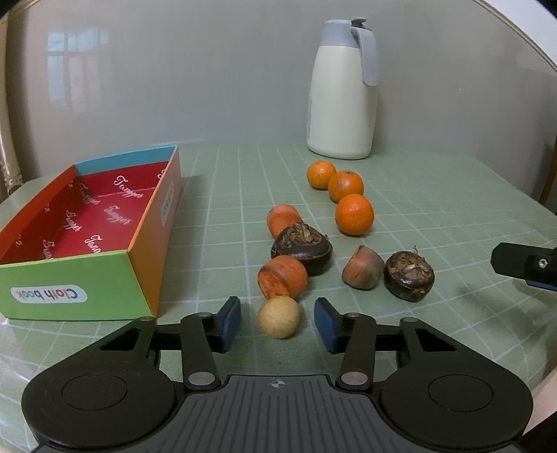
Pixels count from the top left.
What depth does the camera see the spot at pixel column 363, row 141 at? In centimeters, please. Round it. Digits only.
43
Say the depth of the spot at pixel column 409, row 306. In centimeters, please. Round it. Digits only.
17
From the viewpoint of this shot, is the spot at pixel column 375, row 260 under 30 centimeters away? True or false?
True.
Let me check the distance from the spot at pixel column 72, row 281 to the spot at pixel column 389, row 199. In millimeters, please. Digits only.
341
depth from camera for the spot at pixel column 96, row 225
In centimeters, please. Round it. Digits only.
24
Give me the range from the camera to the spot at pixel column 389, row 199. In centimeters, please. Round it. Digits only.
31
